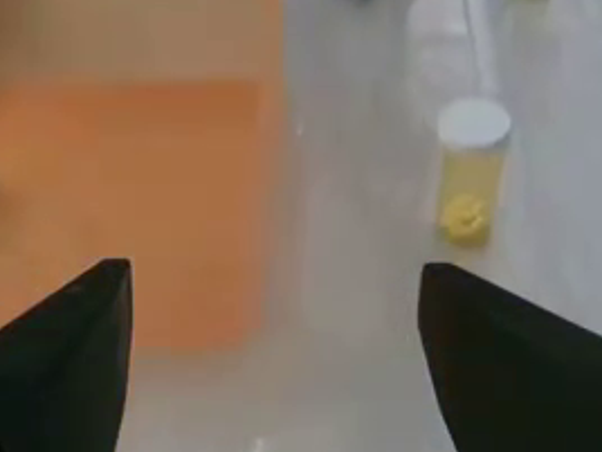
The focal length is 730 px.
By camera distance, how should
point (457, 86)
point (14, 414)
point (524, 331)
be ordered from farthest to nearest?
point (457, 86)
point (524, 331)
point (14, 414)

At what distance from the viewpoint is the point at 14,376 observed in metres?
0.068

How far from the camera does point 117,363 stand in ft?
0.308

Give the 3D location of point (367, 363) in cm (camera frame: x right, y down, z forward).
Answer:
(2.3, 5.0, 28.0)

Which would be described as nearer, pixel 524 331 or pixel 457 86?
pixel 524 331

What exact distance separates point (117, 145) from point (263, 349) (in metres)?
0.143

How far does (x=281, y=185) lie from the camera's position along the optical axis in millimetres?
341

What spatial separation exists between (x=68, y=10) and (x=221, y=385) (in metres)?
0.216

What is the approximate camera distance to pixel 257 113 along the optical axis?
1.223ft

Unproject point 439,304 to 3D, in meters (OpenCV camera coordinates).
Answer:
(0.018, 0.010, 0.103)

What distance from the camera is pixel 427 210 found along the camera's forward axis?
0.326 m

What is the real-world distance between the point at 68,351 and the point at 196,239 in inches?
9.82

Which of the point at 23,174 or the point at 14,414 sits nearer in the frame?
the point at 14,414

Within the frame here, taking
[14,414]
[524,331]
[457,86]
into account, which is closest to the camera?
[14,414]

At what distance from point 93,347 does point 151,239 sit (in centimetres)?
24.6

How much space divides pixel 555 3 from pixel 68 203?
0.944 feet

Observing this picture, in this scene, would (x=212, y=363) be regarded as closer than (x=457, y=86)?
Yes

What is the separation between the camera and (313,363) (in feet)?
0.921

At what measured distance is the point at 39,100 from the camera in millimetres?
393

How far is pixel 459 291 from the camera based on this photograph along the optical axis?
9.7 cm

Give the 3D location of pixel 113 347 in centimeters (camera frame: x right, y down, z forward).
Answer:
(-2.4, 1.5, 9.1)

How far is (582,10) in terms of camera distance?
410 mm

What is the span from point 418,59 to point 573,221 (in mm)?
125
